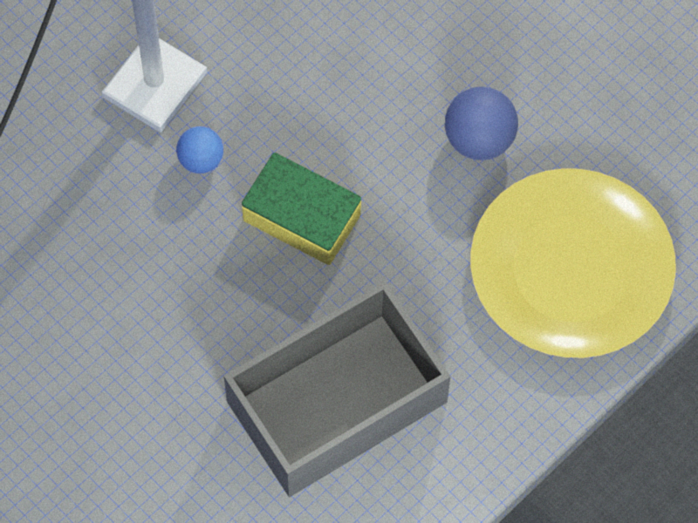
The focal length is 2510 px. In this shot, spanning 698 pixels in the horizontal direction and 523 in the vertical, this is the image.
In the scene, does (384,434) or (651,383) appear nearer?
(384,434)

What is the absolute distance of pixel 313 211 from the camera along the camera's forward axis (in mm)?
2229

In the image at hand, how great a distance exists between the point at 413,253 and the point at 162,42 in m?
0.308

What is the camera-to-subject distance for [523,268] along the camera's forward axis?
7.373 feet

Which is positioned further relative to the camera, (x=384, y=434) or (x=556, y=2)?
(x=556, y=2)

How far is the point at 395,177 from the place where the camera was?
228.5cm

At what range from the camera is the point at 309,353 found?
7.220 ft

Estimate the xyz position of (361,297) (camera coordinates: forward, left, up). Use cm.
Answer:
(216.7, -1.1, -3.1)

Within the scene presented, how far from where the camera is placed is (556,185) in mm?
2267

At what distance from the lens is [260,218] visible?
7.339ft

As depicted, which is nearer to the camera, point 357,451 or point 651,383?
point 357,451

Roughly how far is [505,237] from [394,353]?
14.8 centimetres

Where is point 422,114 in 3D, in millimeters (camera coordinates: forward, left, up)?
(2310, -68, 135)

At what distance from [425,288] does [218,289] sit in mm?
185

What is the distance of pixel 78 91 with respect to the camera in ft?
7.602

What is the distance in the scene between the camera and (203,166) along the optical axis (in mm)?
2257

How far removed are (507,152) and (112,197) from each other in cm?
36.3

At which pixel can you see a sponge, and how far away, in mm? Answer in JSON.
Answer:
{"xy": [301, 208], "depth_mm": 2230}
